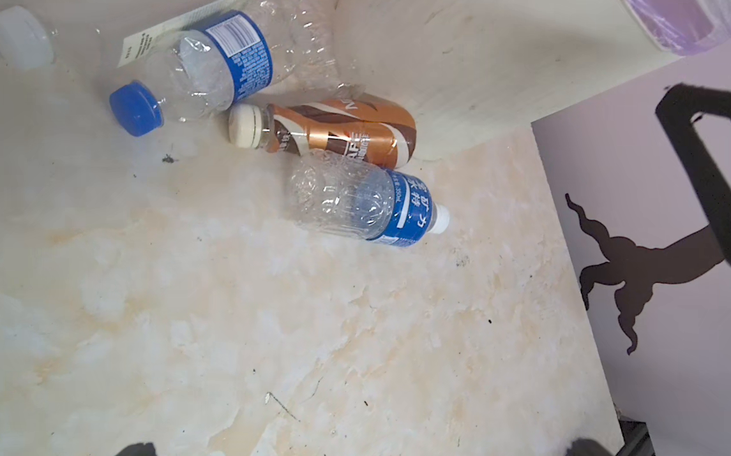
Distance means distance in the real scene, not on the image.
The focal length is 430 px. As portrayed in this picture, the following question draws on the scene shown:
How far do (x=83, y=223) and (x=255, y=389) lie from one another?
0.157 meters

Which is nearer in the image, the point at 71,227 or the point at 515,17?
the point at 71,227

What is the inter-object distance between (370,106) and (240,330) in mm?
208

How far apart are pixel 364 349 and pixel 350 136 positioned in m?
0.176

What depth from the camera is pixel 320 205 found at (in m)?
0.361

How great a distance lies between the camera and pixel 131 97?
27.3 centimetres

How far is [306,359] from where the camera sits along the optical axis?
1.130ft

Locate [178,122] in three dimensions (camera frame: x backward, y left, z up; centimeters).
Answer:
(-32.6, 14.4, 7.6)

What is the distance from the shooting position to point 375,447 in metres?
0.365

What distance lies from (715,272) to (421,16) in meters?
0.539

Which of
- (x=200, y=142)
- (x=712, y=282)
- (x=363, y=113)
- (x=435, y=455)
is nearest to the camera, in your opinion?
(x=200, y=142)

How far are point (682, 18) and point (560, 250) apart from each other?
410 millimetres

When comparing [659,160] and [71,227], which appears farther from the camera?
[659,160]

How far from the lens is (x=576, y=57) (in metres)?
0.323

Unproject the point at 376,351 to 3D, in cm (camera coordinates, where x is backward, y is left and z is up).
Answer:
(-39.1, -1.0, -10.5)

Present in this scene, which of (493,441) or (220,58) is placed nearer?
(220,58)

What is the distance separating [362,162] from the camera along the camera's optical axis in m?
0.368

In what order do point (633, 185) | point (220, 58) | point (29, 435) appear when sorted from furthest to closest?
point (633, 185)
point (220, 58)
point (29, 435)

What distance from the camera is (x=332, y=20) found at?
461 millimetres

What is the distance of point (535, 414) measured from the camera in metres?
0.514

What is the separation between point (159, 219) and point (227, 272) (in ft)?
0.197

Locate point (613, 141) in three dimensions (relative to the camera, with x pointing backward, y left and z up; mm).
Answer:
(-673, -386, 127)

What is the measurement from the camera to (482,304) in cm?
50.3
